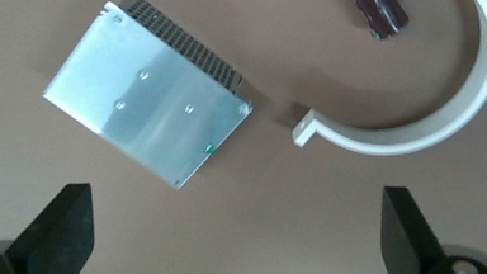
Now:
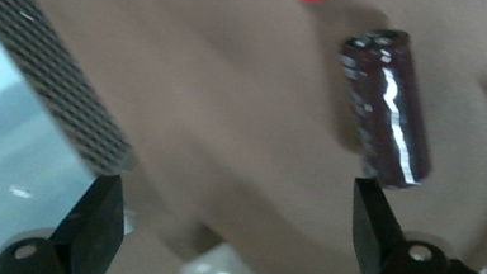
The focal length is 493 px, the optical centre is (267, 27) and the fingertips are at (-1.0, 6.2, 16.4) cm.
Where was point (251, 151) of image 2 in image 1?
[306, 49]
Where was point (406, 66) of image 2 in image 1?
out of view
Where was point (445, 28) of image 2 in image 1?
out of view
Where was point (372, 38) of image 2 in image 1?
out of view
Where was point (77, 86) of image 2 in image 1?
[196, 45]
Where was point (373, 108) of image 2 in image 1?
out of view
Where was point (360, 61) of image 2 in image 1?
out of view
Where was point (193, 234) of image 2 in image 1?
[290, 109]
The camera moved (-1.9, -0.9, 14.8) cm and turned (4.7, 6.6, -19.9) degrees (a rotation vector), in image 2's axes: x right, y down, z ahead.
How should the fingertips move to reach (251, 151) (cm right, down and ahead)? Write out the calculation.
In image 1: (306, 49)
Lens distortion: small
Without the rotation = (306, 49) rotated by (-4.7, -6.6, 19.9) degrees = (233, 91)
Disparity in y = 91 - 151 = -60 px
Pixels from centre = 91 - 27 = 64 px
Depth = (focal length * move down - pixels from centre * move ahead) / disparity = (493 * (-0.9) - 64 * 14.8) / (-60) = (-443.7 - 947.2) / (-60) = -1390.9 / (-60) = 23.2 cm
Right of the camera = (x - centre x) * depth / focal length = (251 - 267) * 23.2 / 493 = -0.8 cm
Down from the camera = (y - centre y) * depth / focal length = (151 - 27) * 23.2 / 493 = 5.8 cm
From the fingertips = (right, down, depth) - fingertips = (-0.8, 5.8, 23.2) - (-1.0, 6.2, 16.4) = (0.2, -0.4, 6.8) cm
Would the fingertips close on that exact spot? no
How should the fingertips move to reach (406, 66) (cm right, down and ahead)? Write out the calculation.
In image 1: out of view, so can't triangulate
Depth by eye: about 19.9 cm
Right of the camera = (x - centre x) * depth / focal length = (406 - 267) * 19.9 / 493 = 5.6 cm
Down from the camera = (y - centre y) * depth / focal length = (66 - 27) * 19.9 / 493 = 1.6 cm
From the fingertips = (right, down, depth) - fingertips = (5.6, 1.6, 19.9) - (-1.0, 6.2, 16.4) = (6.6, -4.6, 3.5) cm
Would the fingertips close on that exact spot? no
